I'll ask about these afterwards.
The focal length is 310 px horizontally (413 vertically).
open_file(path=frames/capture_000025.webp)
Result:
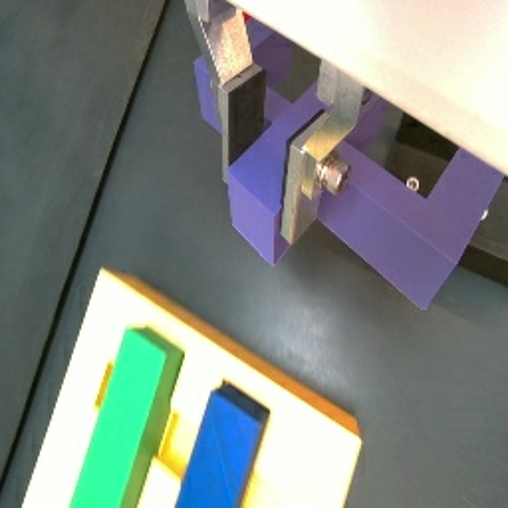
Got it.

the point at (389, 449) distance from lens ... 9.6in
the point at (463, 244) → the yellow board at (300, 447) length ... 5.5in
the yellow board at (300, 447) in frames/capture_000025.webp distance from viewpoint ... 8.3in
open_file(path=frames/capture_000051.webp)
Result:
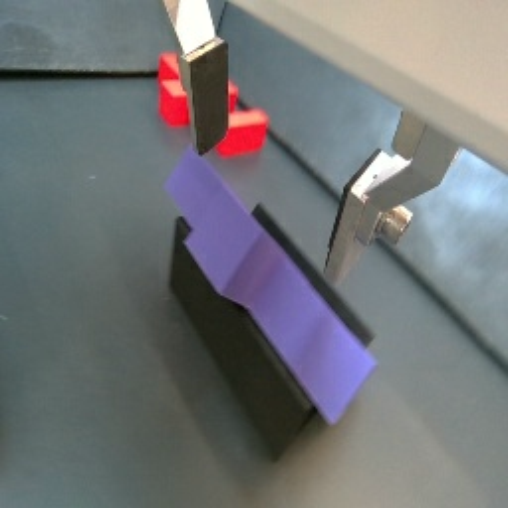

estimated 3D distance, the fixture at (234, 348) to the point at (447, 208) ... 10.8in
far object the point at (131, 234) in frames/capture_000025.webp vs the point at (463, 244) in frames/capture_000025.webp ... the point at (131, 234) in frames/capture_000025.webp
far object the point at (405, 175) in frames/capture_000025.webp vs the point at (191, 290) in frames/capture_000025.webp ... the point at (191, 290) in frames/capture_000025.webp
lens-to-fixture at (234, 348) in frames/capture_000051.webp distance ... 7.3in
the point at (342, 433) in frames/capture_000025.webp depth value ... 8.1in
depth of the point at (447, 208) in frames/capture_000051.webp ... 12.9in
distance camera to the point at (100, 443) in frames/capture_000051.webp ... 6.4in
